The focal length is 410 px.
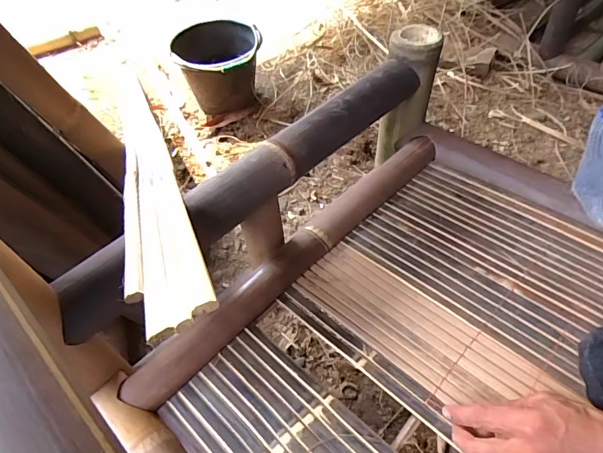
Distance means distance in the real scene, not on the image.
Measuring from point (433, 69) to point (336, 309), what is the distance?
39.0cm

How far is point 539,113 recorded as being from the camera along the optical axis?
3.995 feet

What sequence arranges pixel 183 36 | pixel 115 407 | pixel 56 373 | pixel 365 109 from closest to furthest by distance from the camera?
1. pixel 56 373
2. pixel 115 407
3. pixel 365 109
4. pixel 183 36

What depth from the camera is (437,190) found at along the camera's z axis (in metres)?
0.649

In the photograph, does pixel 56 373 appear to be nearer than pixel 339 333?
Yes

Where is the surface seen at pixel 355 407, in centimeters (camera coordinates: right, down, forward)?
(10.0, 33.4, 75.1)

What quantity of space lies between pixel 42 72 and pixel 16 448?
62.5cm

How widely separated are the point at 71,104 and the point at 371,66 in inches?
39.79

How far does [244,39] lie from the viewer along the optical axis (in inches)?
51.11

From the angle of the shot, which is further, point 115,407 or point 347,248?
point 347,248

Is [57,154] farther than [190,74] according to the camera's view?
No

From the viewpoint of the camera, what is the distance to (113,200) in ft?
2.573

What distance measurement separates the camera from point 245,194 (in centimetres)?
48.0

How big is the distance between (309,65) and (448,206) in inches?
37.36

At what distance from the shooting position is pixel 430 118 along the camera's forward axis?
4.088ft

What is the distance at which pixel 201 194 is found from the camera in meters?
0.466

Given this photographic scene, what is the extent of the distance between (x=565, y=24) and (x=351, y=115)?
105.4 cm

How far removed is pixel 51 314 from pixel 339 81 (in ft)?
3.814

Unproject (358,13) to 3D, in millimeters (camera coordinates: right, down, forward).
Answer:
(217, -814, 1589)

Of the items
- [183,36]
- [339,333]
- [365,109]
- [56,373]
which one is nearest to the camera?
[56,373]

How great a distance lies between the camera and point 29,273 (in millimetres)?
361

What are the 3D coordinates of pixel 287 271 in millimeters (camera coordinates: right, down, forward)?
(-18, 60, 542)

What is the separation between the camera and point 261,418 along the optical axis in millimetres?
439
